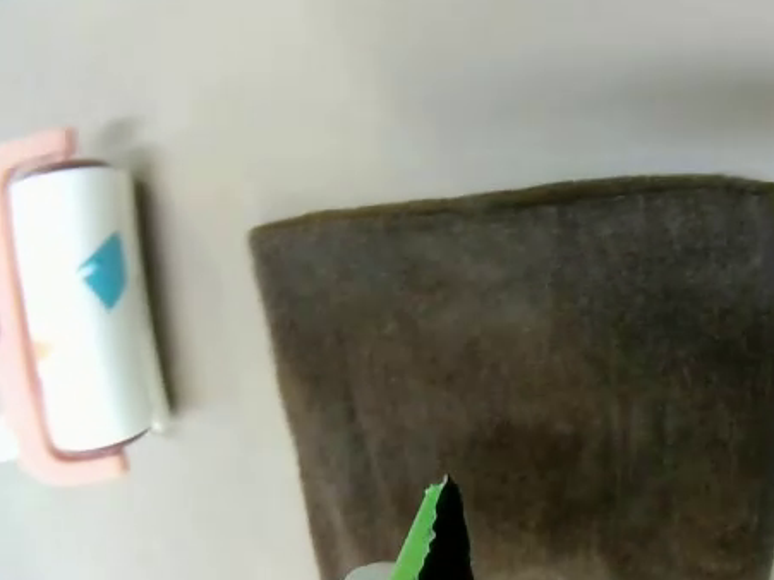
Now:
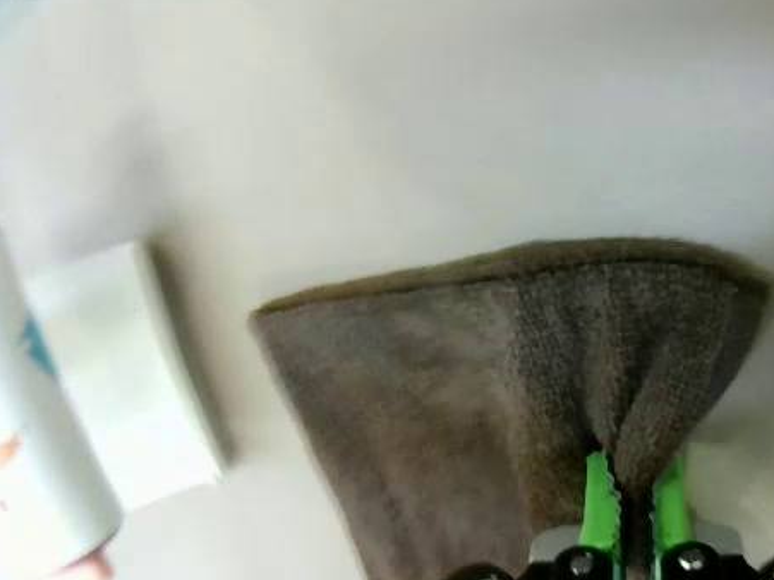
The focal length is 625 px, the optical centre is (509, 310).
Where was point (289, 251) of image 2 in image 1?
[277, 184]
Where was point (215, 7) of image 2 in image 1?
out of view
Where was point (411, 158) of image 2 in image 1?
[418, 98]
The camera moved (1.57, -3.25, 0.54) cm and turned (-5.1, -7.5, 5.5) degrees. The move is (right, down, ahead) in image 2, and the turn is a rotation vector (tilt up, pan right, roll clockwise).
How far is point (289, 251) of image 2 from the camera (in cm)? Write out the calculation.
Same point in image 1: (277, 184)
Lens distortion: too large to triangulate
Depth ~ 18.8 cm
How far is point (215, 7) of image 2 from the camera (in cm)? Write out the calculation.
Same point in image 1: out of view, so can't triangulate
Depth ~ 17.2 cm
